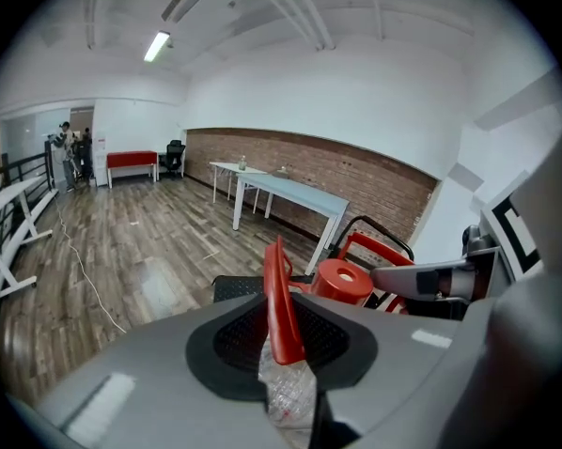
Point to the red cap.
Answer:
(341,280)

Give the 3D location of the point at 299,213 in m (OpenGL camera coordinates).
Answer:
(0.280, 0.165, -2.136)

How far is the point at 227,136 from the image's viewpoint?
250.7 cm

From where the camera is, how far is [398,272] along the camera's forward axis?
4.36 inches

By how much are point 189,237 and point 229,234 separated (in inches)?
19.37

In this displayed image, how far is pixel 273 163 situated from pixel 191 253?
1.729 m

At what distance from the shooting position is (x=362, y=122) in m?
1.299

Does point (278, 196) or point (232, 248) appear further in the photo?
point (278, 196)

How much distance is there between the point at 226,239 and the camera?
1608mm

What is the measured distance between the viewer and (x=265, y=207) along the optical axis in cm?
243.4

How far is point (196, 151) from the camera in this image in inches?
125.38

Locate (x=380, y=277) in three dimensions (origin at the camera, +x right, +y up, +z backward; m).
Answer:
(0.108, -0.057, -0.131)

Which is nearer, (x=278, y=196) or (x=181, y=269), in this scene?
(x=181, y=269)

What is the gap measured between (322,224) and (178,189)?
3.072 m

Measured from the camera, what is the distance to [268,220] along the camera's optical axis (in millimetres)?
2373

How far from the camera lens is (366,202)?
5.249ft

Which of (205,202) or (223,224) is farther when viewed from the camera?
(205,202)

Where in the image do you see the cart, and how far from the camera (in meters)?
[228, 286], 0.902 meters

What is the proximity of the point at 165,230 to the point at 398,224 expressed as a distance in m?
2.835
